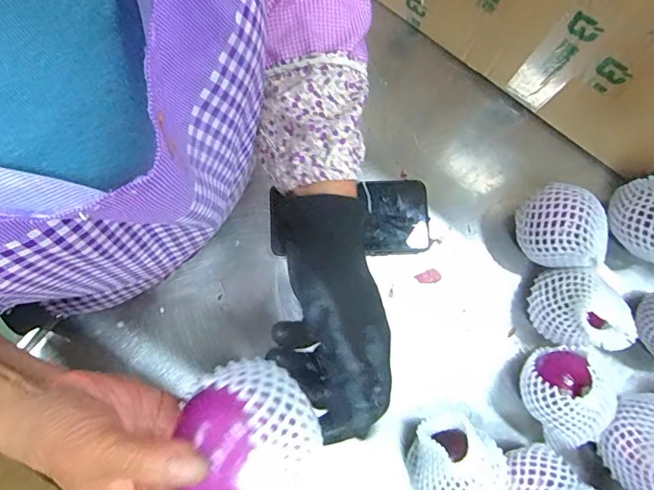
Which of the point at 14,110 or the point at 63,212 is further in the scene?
the point at 63,212

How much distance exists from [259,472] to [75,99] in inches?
8.15

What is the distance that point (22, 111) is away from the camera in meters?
0.17

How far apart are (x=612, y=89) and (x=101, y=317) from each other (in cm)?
53.2

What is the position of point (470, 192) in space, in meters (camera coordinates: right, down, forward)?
(0.161, -0.059, 0.519)

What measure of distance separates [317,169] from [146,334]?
0.29 meters

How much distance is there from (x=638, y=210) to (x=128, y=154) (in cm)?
47.1

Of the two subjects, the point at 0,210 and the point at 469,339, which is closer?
the point at 0,210

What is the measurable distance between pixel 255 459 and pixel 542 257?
0.34 meters

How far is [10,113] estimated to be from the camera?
0.545 feet

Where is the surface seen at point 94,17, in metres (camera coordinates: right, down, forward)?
(-0.083, -0.082, 0.166)

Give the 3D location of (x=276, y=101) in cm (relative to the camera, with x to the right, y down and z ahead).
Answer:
(-3.3, -9.2, 29.7)

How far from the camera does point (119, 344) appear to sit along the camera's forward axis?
0.46m

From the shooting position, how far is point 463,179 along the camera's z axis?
1.711 ft

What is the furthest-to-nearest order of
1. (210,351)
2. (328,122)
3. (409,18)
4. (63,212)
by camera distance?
(409,18) → (210,351) → (328,122) → (63,212)

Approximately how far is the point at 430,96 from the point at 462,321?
257mm

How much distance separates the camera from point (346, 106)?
0.999 ft

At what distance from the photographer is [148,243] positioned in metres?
0.29

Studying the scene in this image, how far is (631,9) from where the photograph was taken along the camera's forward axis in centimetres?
34.9

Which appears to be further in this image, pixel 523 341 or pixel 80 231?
pixel 523 341

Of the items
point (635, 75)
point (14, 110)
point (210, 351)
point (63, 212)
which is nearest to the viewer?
point (14, 110)

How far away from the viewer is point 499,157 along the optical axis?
53.5 cm

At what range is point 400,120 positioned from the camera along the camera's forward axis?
52.1 cm
